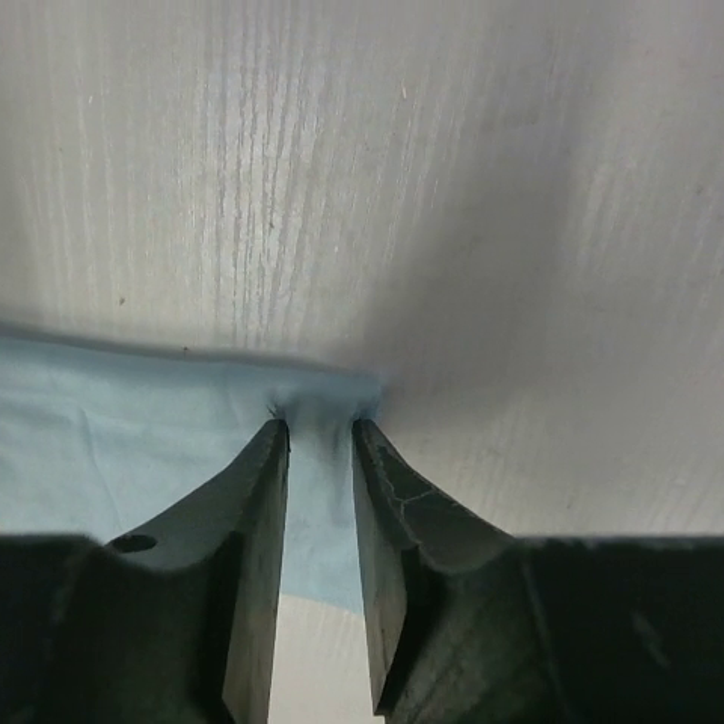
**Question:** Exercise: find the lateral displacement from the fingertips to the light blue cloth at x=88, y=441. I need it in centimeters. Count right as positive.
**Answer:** -7.0

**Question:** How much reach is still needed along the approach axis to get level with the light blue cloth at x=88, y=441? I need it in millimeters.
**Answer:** 12

